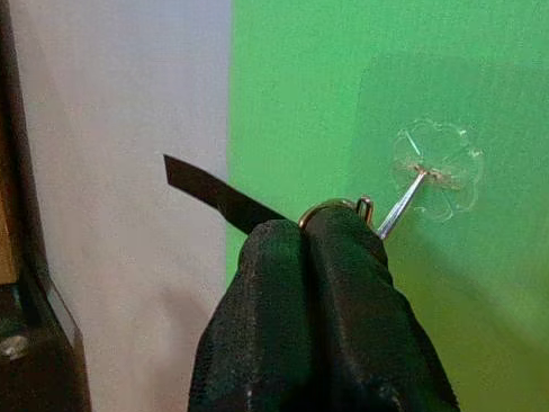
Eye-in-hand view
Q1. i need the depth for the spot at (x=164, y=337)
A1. 11.4 inches

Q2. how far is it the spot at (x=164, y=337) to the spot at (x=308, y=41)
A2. 8.6 inches

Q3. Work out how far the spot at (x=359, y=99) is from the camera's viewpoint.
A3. 4.9 inches

